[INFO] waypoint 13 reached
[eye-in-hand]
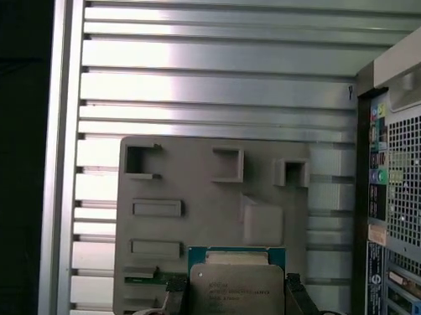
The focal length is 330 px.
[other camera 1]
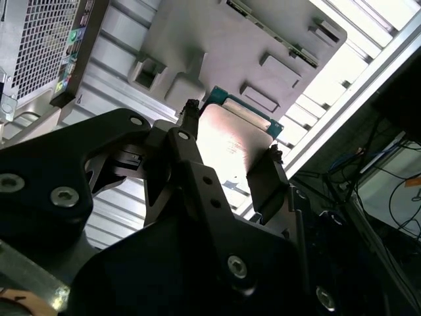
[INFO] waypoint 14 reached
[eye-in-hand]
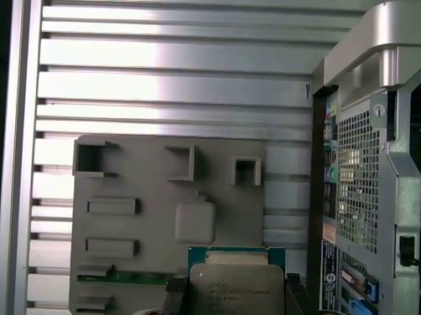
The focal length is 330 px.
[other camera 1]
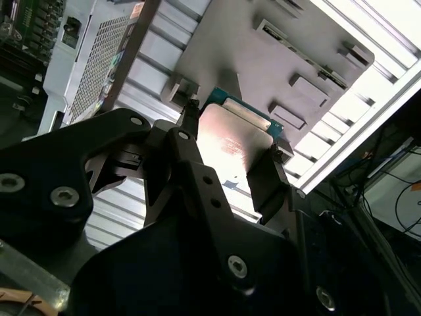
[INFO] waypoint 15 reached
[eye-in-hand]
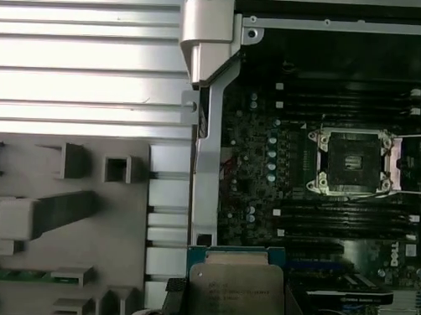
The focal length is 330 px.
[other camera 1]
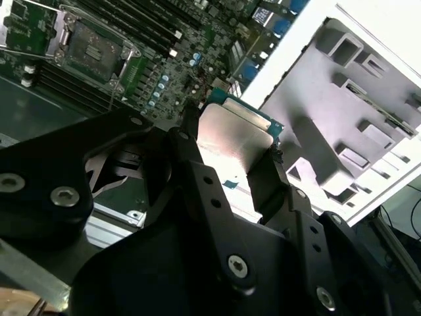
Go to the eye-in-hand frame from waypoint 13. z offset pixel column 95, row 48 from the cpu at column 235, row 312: 25.1 centimetres.
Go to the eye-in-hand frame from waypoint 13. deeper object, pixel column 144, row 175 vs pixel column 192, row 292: Pixel column 144, row 175.
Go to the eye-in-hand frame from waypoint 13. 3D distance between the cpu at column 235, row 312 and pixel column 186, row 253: 23.6 centimetres.
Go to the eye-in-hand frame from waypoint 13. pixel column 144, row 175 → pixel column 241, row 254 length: 20.7 centimetres.
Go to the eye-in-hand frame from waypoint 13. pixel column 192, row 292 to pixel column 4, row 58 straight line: 136.2 centimetres.
